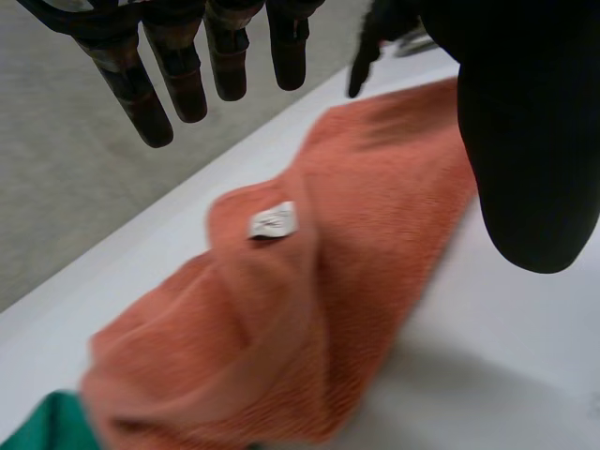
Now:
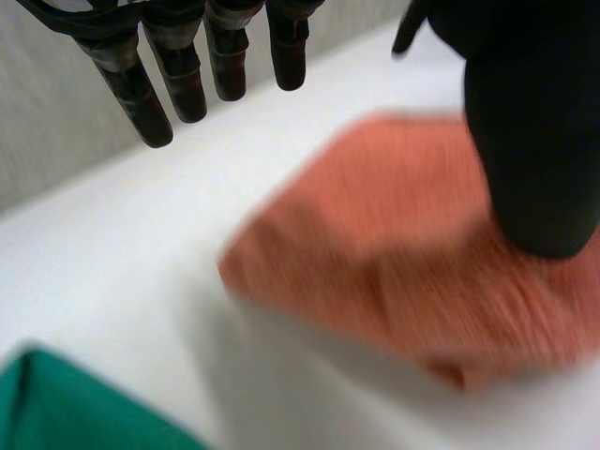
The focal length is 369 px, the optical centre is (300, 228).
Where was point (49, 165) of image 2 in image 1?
[56, 246]
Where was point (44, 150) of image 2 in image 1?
[50, 232]
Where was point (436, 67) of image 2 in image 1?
[398, 84]
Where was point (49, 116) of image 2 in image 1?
[51, 200]
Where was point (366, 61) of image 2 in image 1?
[334, 96]
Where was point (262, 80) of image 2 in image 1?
[243, 133]
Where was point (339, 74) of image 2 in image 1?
[313, 112]
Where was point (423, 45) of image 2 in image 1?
[382, 71]
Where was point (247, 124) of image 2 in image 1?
[236, 170]
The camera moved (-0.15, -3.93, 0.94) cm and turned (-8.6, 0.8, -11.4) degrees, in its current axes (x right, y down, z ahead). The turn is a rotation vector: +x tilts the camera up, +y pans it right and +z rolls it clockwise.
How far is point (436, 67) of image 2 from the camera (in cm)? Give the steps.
In image 1: (398, 84)
Lens distortion: small
Without the rotation = (398, 84) rotated by (8.6, -0.8, 11.4) degrees = (433, 41)
Shift in y = 41 - 67 = -26 px
Pixels from centre = 41 - 228 = -187 px
Depth = (focal length × move down - pixels from centre × move ahead) / shift = (369 × (-3.93) - (-187) × 0.94) / (-26) = (-1450.17 - (-175.78)) / (-26) = -1274.39 / (-26) = 49.0 cm
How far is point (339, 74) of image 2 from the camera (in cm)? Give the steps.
In image 1: (313, 112)
Lens distortion: small
Without the rotation = (313, 112) rotated by (8.6, -0.8, 11.4) degrees = (338, 53)
Shift in y = 53 - 74 = -21 px
Pixels from centre = 53 - 228 = -175 px
Depth = (focal length × move down - pixels from centre × move ahead) / shift = (369 × (-3.93) - (-175) × 0.94) / (-21) = (-1450.17 - (-164.5)) / (-21) = -1285.67 / (-21) = 61.2 cm
